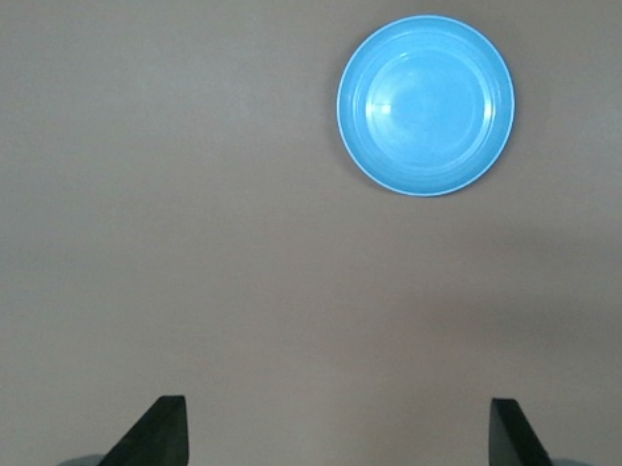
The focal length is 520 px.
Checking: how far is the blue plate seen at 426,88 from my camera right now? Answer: 24 inches
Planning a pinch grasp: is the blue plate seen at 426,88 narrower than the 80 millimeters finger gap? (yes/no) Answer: no
